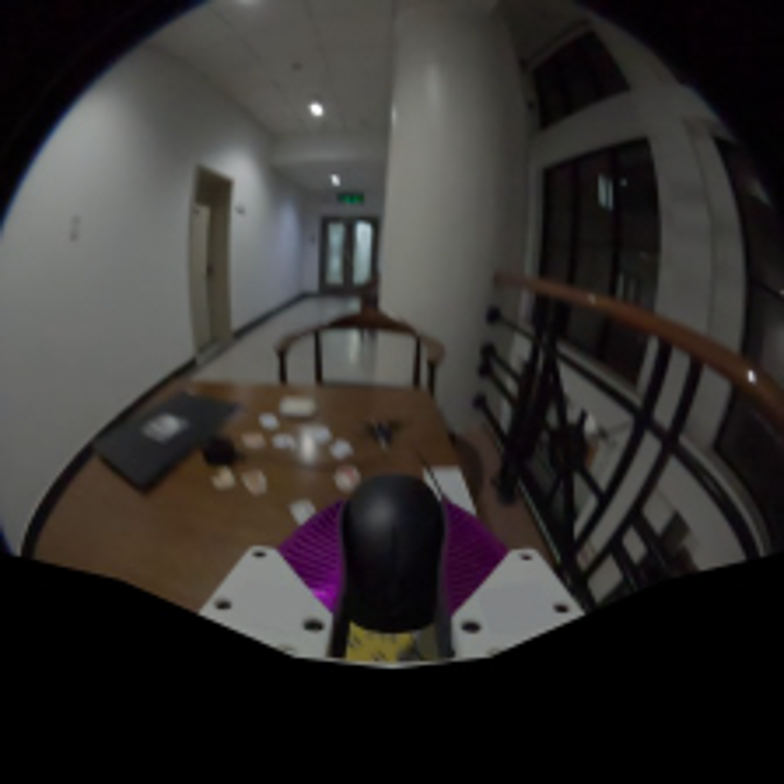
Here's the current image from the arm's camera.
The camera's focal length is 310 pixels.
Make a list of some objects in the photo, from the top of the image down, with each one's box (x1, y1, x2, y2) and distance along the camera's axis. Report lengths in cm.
wooden chair: [276, 304, 444, 396], 136.9 cm
black laptop: [94, 392, 238, 490], 44.9 cm
small white card: [259, 413, 280, 430], 57.4 cm
small black object: [368, 420, 399, 448], 56.4 cm
small white card: [301, 424, 332, 444], 55.9 cm
small white card: [242, 430, 266, 452], 51.4 cm
small black object: [203, 438, 238, 466], 42.8 cm
small white card: [329, 441, 354, 458], 51.8 cm
small white card: [210, 469, 234, 490], 41.1 cm
small white card: [242, 469, 266, 497], 41.2 cm
small white card: [290, 500, 315, 525], 37.6 cm

